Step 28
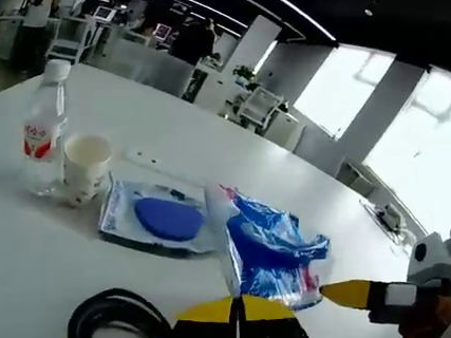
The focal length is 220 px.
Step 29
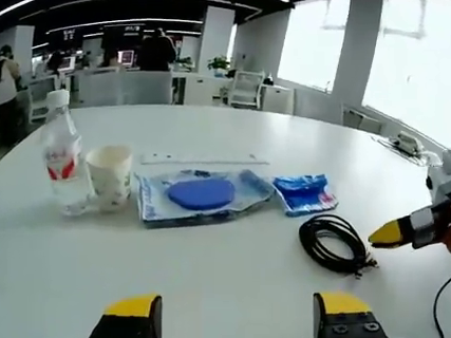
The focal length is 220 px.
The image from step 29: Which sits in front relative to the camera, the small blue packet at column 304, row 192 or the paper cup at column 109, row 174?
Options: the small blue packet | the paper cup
the paper cup

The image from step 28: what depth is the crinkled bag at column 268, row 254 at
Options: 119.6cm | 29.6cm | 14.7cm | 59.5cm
14.7cm

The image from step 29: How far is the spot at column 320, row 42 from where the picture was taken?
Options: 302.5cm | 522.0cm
302.5cm

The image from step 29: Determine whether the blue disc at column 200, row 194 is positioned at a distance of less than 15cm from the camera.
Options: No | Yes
No

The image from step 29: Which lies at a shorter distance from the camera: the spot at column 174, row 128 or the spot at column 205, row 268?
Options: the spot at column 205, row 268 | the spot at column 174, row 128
the spot at column 205, row 268

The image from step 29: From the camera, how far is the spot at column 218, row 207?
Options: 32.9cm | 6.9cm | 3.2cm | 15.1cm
32.9cm

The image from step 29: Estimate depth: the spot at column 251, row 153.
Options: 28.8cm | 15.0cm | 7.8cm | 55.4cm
55.4cm

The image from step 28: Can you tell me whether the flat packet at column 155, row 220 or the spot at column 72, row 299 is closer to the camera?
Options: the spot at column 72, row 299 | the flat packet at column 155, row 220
the spot at column 72, row 299

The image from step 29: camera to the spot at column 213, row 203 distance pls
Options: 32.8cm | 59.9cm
32.8cm

